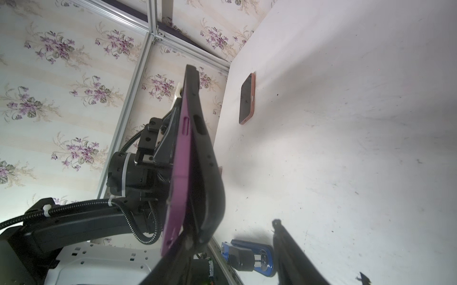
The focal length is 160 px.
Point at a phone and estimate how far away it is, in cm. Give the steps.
Position in the image: (248, 87)
Edges: (246, 122), (249, 75)
Span in pixels = √((249 - 246)² + (122 - 75)²) = 47 px
Real span ≈ 15.2 cm
Distance from the camera = focal length · real span / span in pixels = 160 · 15.2 / 47 = 51.7 cm
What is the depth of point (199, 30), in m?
0.743
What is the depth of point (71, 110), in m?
0.614
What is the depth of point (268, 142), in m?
0.355
